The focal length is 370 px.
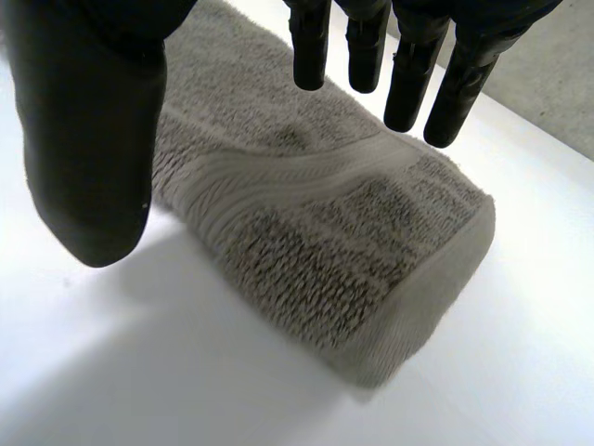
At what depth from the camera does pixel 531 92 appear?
0.535m

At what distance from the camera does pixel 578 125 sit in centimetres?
52.1

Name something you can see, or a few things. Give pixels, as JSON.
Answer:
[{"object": "towel", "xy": [334, 232]}]

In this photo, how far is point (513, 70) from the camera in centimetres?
53.6

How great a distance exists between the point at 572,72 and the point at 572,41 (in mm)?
41

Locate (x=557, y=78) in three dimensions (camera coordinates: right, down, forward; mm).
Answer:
(373, -200, 512)

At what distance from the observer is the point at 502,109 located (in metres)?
0.534

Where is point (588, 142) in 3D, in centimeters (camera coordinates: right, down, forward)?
(42.6, -11.1, 52.2)

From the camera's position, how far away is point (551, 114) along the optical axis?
0.532 metres

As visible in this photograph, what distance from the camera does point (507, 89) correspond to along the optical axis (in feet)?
1.803

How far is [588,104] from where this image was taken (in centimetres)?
50.5

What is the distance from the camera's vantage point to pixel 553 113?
0.531 meters
